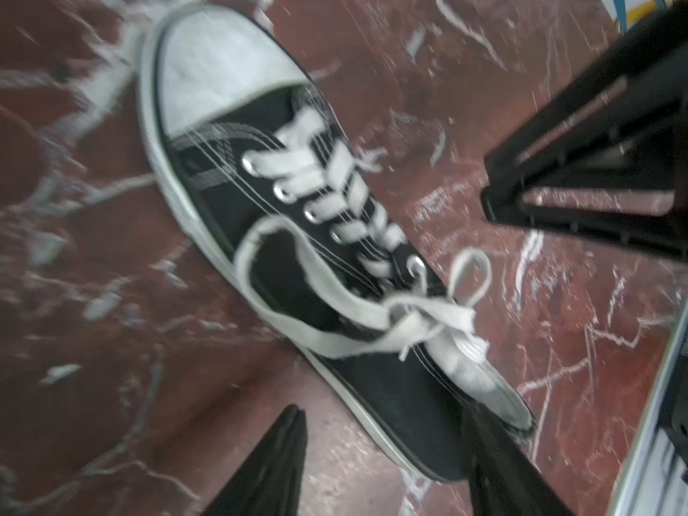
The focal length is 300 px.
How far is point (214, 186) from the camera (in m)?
0.134
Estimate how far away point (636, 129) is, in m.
0.088
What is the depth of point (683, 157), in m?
0.093
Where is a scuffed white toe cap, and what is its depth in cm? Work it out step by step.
Location: (223, 63)
Endpoints: (195, 6), (237, 107)
Apparent size = √((237 - 195)² + (107 - 6)²) = 109 px
Physical size ≈ 4.7 cm
Depth = focal length × physical size / apparent size = 300 × 4.7 / 109 = 12.9 cm
